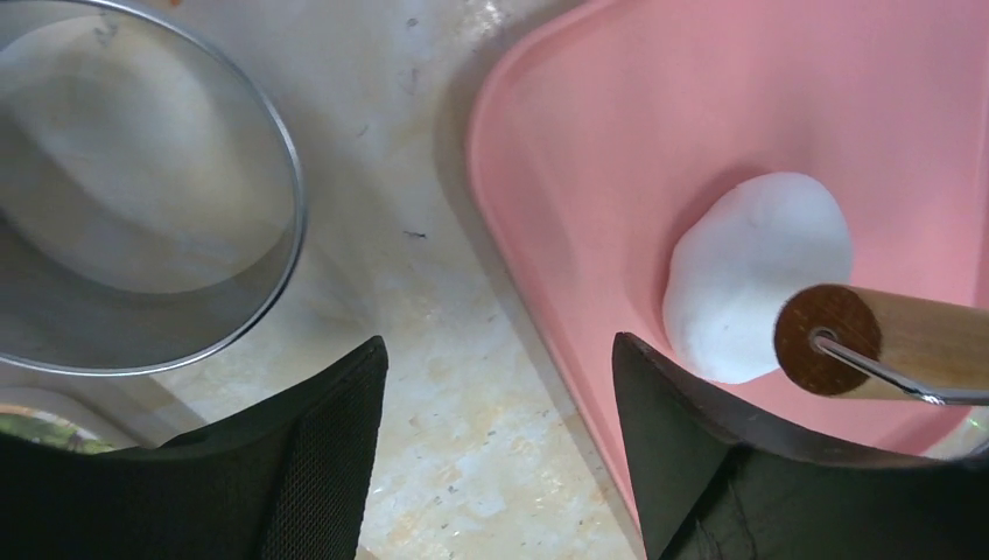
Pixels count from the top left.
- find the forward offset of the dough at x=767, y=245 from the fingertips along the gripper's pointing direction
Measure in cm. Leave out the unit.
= 3.5
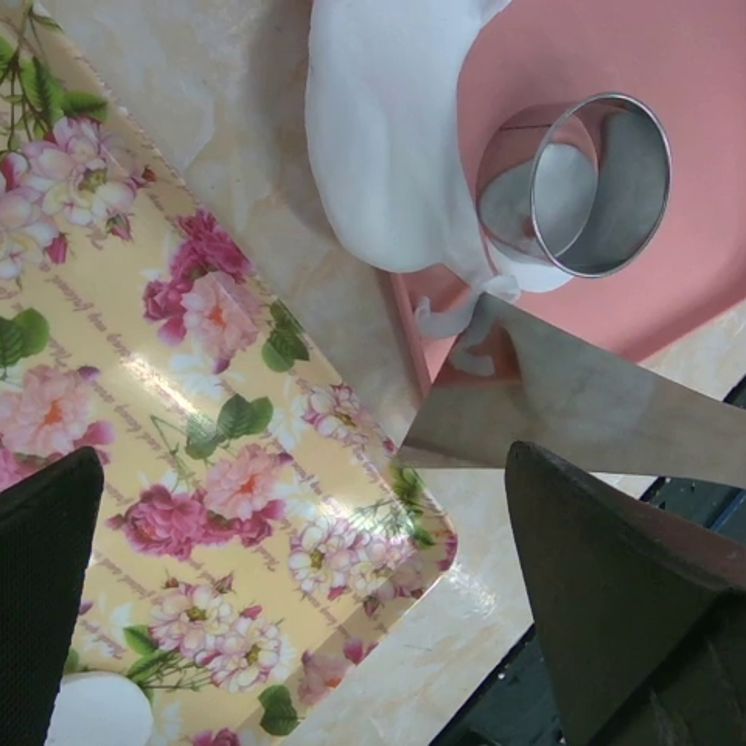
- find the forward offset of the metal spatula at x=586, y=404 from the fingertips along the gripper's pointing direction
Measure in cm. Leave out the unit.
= 3.8
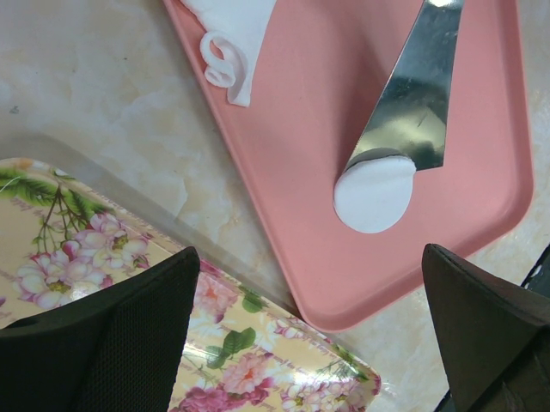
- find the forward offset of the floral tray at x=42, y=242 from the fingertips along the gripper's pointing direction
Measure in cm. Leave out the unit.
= 2.7
